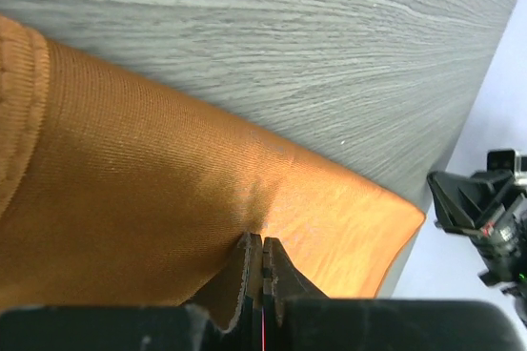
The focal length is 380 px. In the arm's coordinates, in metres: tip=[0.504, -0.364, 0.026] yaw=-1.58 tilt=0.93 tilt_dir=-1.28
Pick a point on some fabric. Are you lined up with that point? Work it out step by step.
Fabric: pixel (113, 189)
Spot straight below the gripper: (252, 235)
Error right in the image ≈ -0.050 m
Error up in the image ≈ 0.054 m
Image right, in the arm's axes = (cos(yaw), sin(yaw)) = (cos(-1.58), sin(-1.58)) = (-0.009, -1.000)
Image up, in the arm's axes = (-sin(yaw), cos(yaw)) = (1.000, -0.009)
Move = error right × image right + error up × image up = -0.050 × (-0.009, -1.000) + 0.054 × (1.000, -0.009) = (0.054, 0.050) m
Goal = tip + move = (0.504, -0.364) + (0.054, 0.050) = (0.558, -0.314) m
Length of the move = √(0.054² + 0.050²) = 0.074 m
Lined up (within 0.02 m)? 0.074 ≥ 0.02, so no
